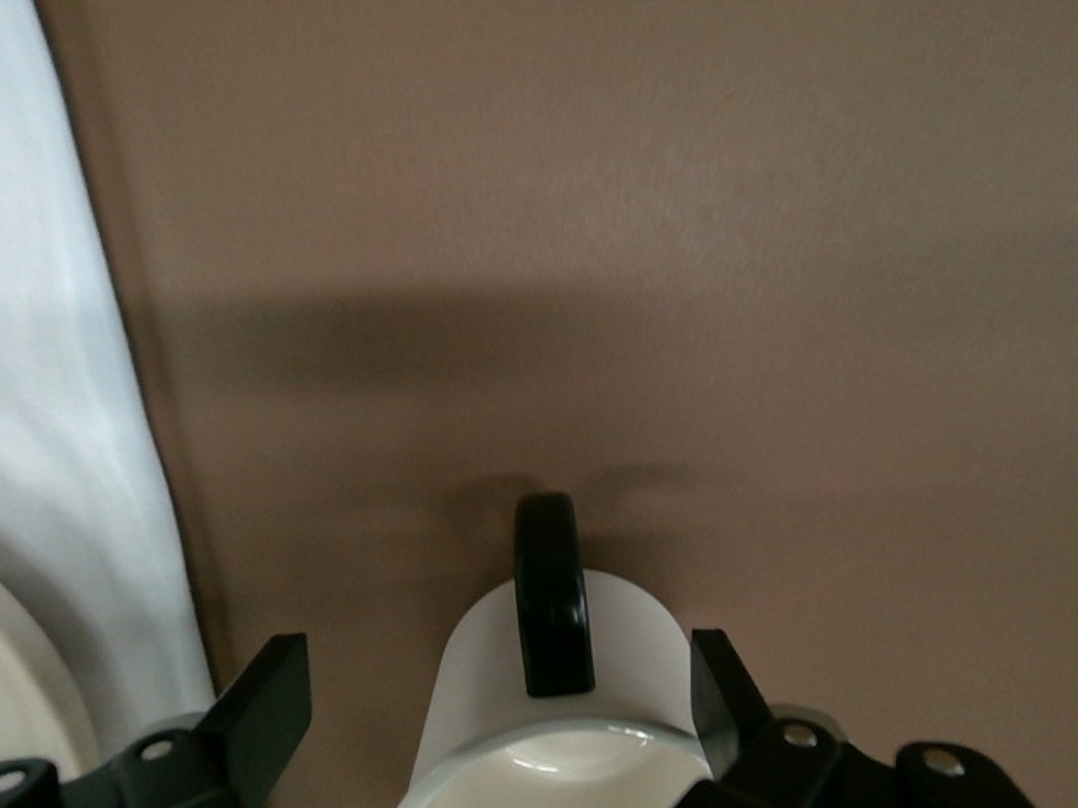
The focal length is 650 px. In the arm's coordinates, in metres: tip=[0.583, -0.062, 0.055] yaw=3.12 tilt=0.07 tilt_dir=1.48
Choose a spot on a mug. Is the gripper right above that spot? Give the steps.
Mug: at (556, 709)
Spot straight below the gripper: (510, 547)
Gap right in the image ≈ 0.013 m
Gap up in the image ≈ -0.010 m
Image right, in the arm's axes = (cos(yaw), sin(yaw)) = (cos(3.12), sin(3.12)) = (-1.000, 0.022)
Image up, in the arm's axes = (-sin(yaw), cos(yaw)) = (-0.022, -1.000)
Move = gap right · image right + gap up · image up = 0.013 · (-1.000, 0.022) + (-0.010) · (-0.022, -1.000) = (-0.013, 0.010) m
Goal = tip + move = (0.583, -0.062) + (-0.013, 0.010) = (0.570, -0.052) m
Length of the move = √((-0.013)² + 0.010²) = 0.016 m
Lined up (within 0.02 m)? 0.016 < 0.02, so yes
